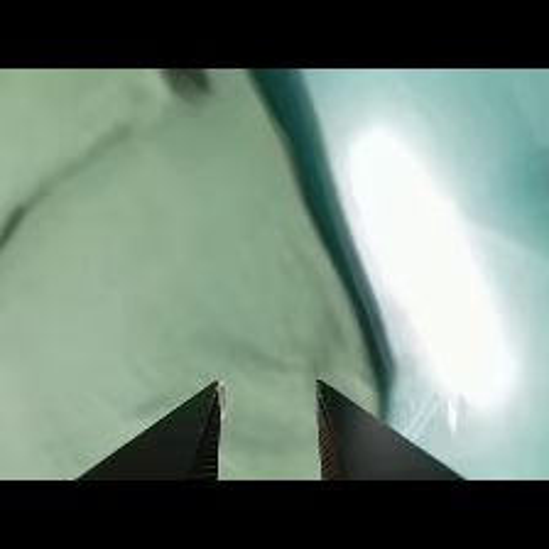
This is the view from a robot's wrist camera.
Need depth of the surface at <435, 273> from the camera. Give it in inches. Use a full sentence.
The camera is separated from the surface at <435, 273> by 9.7 in.
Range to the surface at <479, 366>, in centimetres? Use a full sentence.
Relative to the camera, the surface at <479, 366> sits at a depth of 25.3 cm.
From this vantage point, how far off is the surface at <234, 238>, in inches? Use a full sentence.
The surface at <234, 238> lies at roughly 11.6 in from the camera.
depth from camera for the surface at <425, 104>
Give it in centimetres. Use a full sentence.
Measured from the camera, the surface at <425, 104> is 22.3 cm away.
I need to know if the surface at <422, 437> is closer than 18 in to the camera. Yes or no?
Yes
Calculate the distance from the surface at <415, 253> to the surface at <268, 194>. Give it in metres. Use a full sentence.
The actual distance between the surface at <415, 253> and the surface at <268, 194> is close to 0.076 m.
